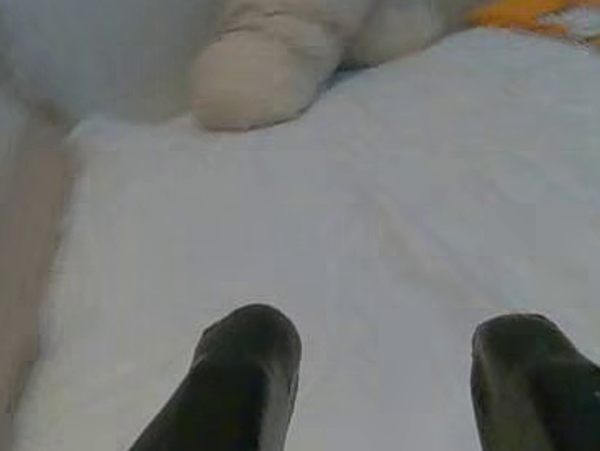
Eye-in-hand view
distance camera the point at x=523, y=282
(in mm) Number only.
500
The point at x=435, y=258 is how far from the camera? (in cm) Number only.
55.5
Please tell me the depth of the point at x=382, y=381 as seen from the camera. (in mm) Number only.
430
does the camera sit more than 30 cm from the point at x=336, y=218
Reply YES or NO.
YES.
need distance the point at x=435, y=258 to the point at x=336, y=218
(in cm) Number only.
12.6
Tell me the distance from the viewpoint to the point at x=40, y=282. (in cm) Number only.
63.3
